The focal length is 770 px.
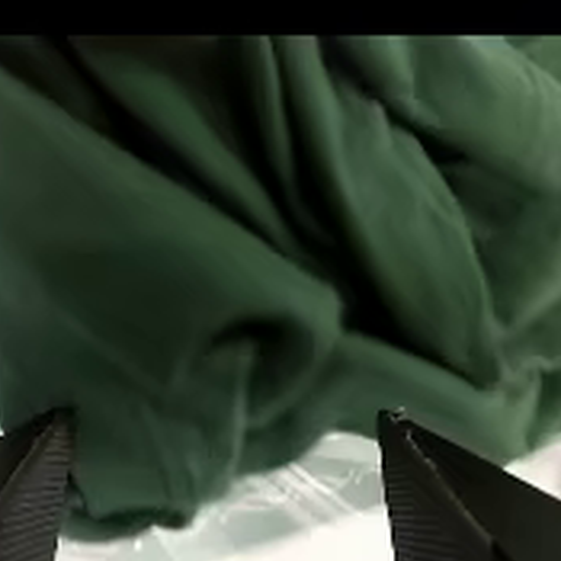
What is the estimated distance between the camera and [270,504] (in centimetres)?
27.1

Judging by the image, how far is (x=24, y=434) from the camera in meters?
0.102

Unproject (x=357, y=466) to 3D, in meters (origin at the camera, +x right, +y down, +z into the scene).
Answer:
(0.030, 0.072, 0.298)

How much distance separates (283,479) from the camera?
0.889 feet

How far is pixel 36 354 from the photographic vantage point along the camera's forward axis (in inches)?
6.70

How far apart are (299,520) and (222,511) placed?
4.2 centimetres

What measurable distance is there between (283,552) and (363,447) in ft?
0.165

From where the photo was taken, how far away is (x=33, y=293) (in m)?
0.163

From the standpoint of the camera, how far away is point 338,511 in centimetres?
29.9

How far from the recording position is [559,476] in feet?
1.466

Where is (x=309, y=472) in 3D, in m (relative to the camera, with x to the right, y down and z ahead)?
(0.011, 0.070, 0.280)

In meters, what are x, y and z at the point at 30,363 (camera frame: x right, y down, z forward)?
(-0.057, 0.019, 0.171)

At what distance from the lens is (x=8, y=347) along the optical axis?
169 mm

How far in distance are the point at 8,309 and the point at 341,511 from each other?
0.180 m

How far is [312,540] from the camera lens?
294 mm
